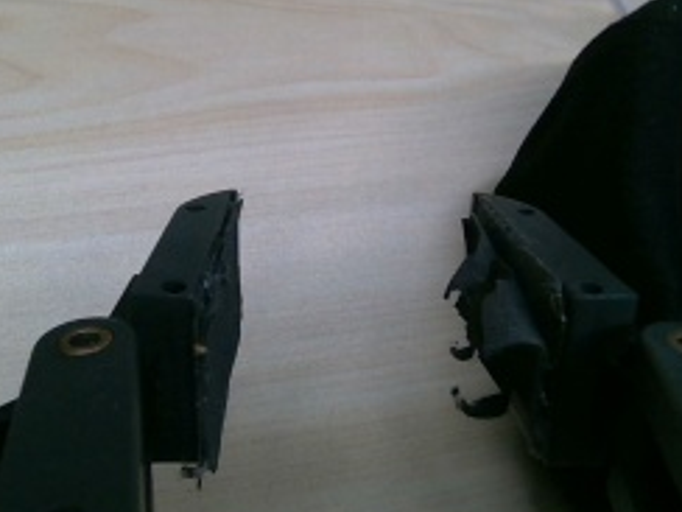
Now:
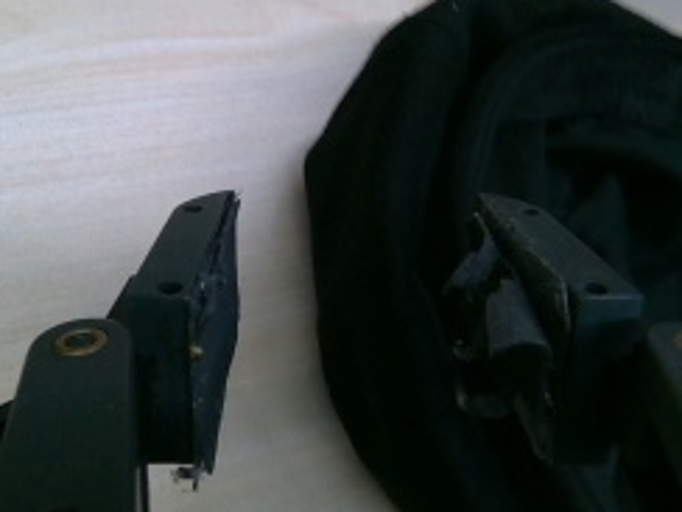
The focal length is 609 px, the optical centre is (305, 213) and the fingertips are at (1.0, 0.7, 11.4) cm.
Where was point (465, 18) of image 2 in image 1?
out of view
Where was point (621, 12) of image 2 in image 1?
out of view
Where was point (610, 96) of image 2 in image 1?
out of view
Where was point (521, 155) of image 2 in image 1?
out of view
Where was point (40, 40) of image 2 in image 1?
[204, 84]
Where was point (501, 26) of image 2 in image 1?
out of view
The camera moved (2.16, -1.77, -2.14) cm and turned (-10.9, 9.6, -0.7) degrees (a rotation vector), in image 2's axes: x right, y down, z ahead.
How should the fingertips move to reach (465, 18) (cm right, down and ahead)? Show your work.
Match in image 1: out of view, so can't triangulate
Estimated depth ≈ 16.6 cm
Right of the camera = (x − centre x) × depth / focal length = (465 − 305) × 16.6 / 609 = 4.4 cm
Down from the camera = (y − centre y) × depth / focal length = (18 − 213) × 16.6 / 609 = -5.3 cm
Offset = (right, down, depth) − fingertips = (4.4, -5.3, 16.6) − (1.0, 0.7, 11.4) = (3.4, -6.0, 5.2) cm
Would the fingertips close on that exact spot? no
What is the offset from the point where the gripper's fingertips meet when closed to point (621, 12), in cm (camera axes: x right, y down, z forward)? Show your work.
Match in image 1: out of view, so can't triangulate
Estimated depth ≈ 19.8 cm
Right of the camera = (x − centre x) × depth / focal length = (621 − 305) × 19.8 / 609 = 10.3 cm
Down from the camera = (y − centre y) × depth / focal length = (12 − 213) × 19.8 / 609 = -6.5 cm
Offset = (right, down, depth) − fingertips = (10.3, -6.5, 19.8) − (1.0, 0.7, 11.4) = (9.3, -7.2, 8.4) cm
Would the fingertips close on that exact spot? no
